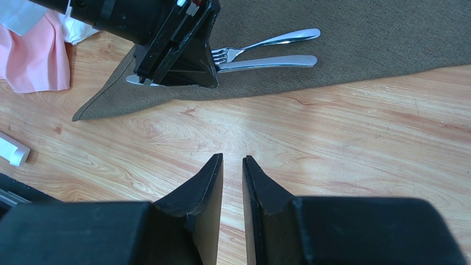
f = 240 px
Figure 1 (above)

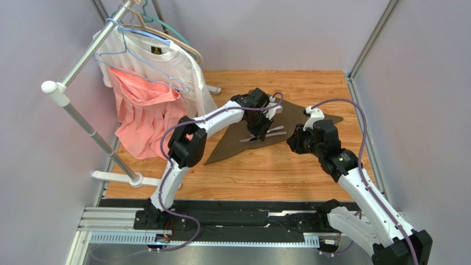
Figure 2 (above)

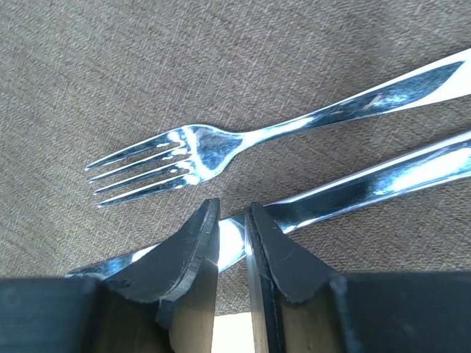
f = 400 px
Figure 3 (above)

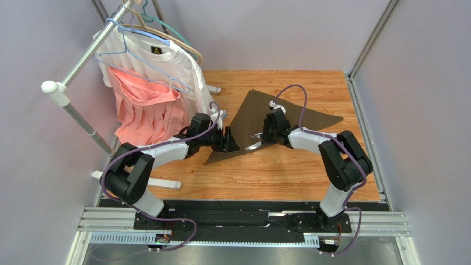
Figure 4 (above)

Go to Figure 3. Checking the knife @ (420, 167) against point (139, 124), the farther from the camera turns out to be point (139, 124).
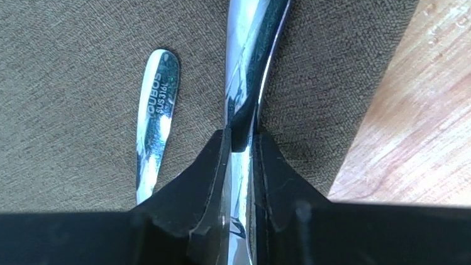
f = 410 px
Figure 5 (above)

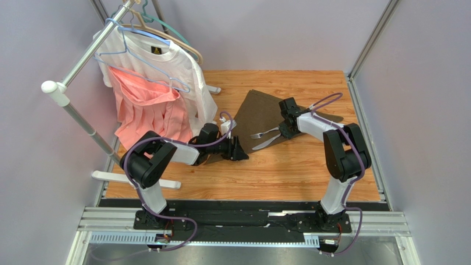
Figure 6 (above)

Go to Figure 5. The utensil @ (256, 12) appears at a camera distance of 12.0 cm.
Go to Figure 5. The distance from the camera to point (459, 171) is 13.7 cm.
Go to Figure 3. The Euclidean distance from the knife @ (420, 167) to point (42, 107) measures 15.3 cm.
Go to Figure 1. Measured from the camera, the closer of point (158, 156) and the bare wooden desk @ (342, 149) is the bare wooden desk @ (342, 149).
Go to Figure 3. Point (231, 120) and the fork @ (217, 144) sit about 1.1 cm from each other.
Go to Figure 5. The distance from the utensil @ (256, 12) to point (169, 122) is 5.8 cm.
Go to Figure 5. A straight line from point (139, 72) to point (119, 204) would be 7.6 cm long.
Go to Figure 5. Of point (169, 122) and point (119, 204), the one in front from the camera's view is point (169, 122).
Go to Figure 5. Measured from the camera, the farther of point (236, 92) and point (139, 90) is point (139, 90).
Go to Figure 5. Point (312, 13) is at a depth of 12.0 cm.
